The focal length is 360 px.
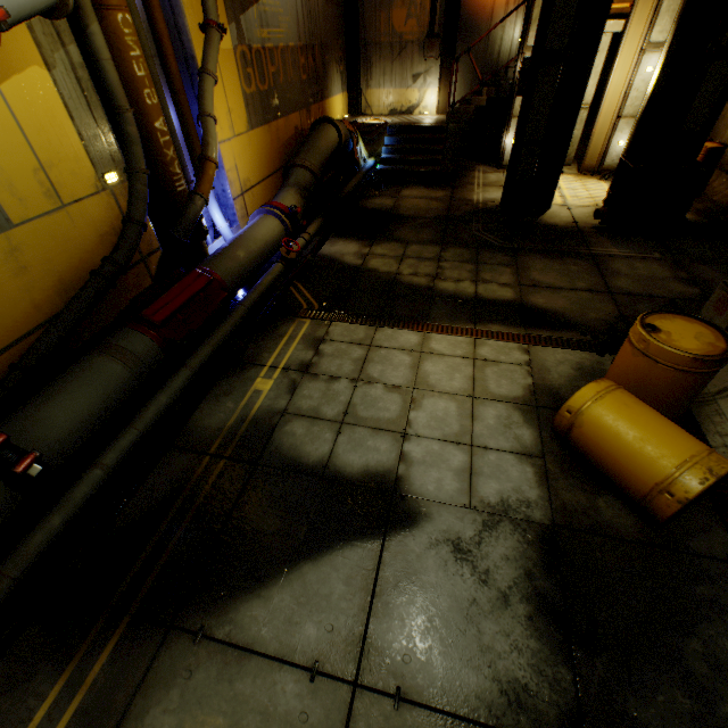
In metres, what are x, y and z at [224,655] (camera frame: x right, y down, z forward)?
(-1.04, 2.18, 2.72)

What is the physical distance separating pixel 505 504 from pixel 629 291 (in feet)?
16.5

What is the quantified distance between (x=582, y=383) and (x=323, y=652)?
4164 millimetres

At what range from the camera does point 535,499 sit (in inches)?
140

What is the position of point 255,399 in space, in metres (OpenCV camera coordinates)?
(-1.39, 0.46, 4.66)

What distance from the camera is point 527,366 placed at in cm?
497

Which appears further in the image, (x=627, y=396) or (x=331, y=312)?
(x=331, y=312)

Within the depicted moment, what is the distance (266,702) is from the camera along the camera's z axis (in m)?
2.52

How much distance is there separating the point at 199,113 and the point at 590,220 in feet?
28.5

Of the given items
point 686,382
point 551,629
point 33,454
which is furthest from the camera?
point 686,382

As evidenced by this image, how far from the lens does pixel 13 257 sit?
4.05m

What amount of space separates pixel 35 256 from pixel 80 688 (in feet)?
14.3

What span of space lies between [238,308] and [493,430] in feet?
13.5

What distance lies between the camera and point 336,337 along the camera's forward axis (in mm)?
5598

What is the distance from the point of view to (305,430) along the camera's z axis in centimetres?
427

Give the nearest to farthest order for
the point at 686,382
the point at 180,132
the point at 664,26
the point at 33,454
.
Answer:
the point at 33,454 → the point at 686,382 → the point at 180,132 → the point at 664,26

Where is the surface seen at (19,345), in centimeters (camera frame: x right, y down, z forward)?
(-401, -22, 424)

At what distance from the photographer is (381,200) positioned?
404 inches

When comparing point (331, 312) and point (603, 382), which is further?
point (331, 312)

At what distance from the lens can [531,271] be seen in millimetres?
6969

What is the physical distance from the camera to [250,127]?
811 cm

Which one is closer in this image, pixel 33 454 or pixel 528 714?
pixel 528 714

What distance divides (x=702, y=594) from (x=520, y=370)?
2.74 m
